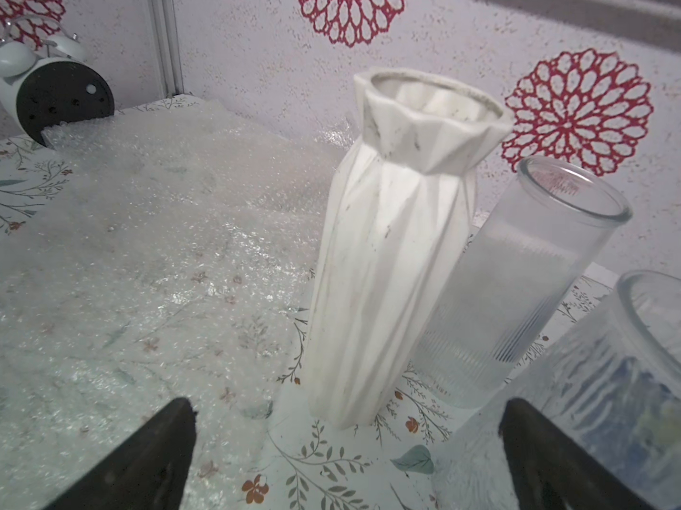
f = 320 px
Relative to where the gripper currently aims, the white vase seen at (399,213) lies 2.0 cm to the right and 3.5 cm up.
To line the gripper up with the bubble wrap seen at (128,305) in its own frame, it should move 21.6 cm to the left and 10.5 cm down.
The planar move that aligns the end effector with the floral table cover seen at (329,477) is 1.6 cm to the left and 16.7 cm down.
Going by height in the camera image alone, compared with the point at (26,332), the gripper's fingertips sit lower.
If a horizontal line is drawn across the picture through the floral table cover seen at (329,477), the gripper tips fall above it.
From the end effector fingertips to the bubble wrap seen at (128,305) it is 30.3 cm.
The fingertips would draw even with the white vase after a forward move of 6.4 cm.
